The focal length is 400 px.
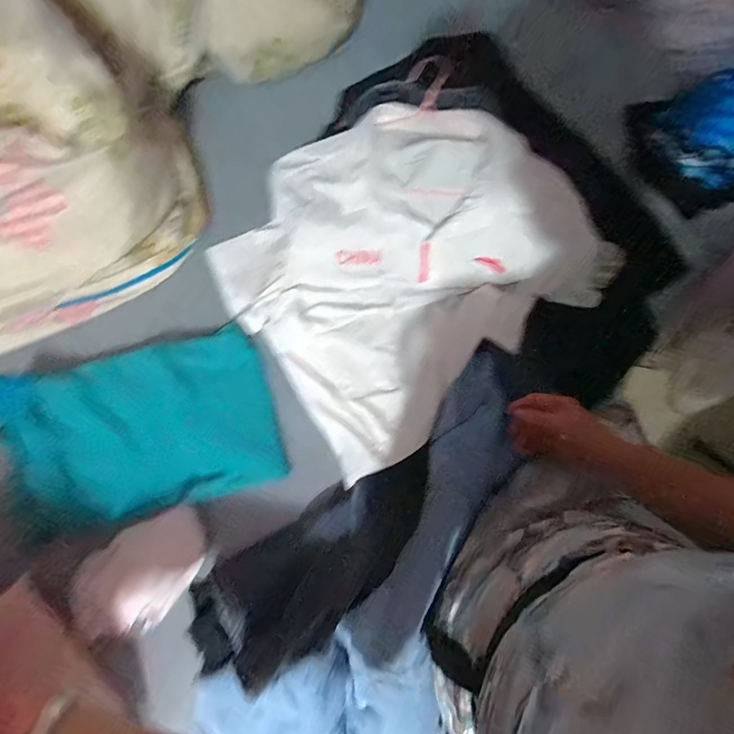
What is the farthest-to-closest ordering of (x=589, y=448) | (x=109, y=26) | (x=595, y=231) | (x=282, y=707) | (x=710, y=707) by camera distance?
(x=109, y=26) > (x=595, y=231) > (x=589, y=448) > (x=282, y=707) > (x=710, y=707)

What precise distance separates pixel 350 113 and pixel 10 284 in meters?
0.56

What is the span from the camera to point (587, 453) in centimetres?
47.6

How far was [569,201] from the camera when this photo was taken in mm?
513

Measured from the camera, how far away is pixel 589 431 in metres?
0.48

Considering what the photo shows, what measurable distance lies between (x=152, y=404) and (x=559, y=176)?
58.9 cm

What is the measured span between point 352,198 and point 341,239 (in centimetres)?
5.6

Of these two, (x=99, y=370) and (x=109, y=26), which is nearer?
(x=99, y=370)

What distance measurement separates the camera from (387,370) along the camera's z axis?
21.04 inches

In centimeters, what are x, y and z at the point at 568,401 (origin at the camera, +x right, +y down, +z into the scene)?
(24.8, 4.2, 49.6)

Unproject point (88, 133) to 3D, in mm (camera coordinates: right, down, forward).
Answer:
(-333, -279, 483)

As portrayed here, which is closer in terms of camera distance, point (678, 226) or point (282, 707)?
point (282, 707)

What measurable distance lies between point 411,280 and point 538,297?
17.6cm

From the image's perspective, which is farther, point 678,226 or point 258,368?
point 678,226

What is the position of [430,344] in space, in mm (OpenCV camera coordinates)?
(87, -31, 556)

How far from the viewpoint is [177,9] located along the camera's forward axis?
601 millimetres

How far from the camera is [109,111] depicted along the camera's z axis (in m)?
0.49

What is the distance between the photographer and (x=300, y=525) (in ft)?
1.61

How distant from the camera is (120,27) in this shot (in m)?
0.61

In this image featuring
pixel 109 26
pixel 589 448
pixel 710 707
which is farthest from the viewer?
pixel 109 26

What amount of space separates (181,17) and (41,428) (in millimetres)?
626

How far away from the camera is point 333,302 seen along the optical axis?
557 millimetres

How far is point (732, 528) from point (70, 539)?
705 mm
